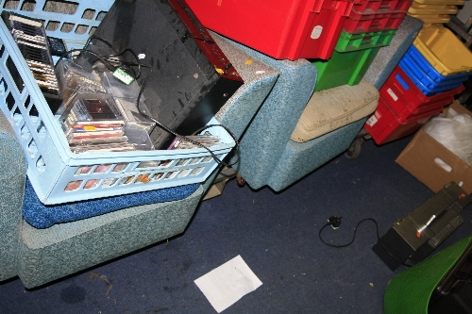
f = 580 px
[request] What distance is the blue plastic basket located at (x=423, y=79) from the camera at?
[reply] Approximately 3.23 metres.
[request] Judging from the image, how far is the green plastic crate located at (x=344, y=68) from the yellow plastic crate located at (x=432, y=18)?
[reply] Approximately 0.78 metres.
[request] Straight-line distance, the blue plastic basket located at (x=423, y=79) to the red plastic crate located at (x=413, y=92)?
[reply] Approximately 0.12 metres.
